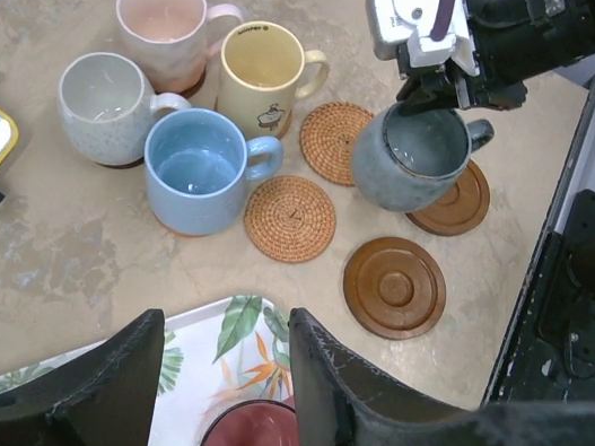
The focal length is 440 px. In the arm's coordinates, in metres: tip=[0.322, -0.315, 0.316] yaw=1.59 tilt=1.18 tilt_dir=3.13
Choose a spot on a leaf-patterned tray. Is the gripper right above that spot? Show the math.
Leaf-patterned tray: at (222, 349)
Going straight down, the gripper lands at: (216, 374)
Offset right in the picture ≈ 0.005 m
Offset up in the picture ≈ 0.023 m
Picture right, in the arm's axes = (cos(yaw), sin(yaw)) = (cos(1.59), sin(1.59)) = (-0.019, 1.000)
Picture up, in the arm's axes = (-sin(yaw), cos(yaw)) = (-1.000, -0.019)
Move = offset right * picture right + offset up * picture up = 0.005 * (-0.019, 1.000) + 0.023 * (-1.000, -0.019) = (-0.023, 0.005) m
Goal = tip + move = (0.322, -0.315) + (-0.023, 0.005) = (0.299, -0.310) m
Distance to move = sqrt((-0.023)^2 + 0.005^2) = 0.024 m
Lined up (within 0.02 m)? 0.024 >= 0.02, so no
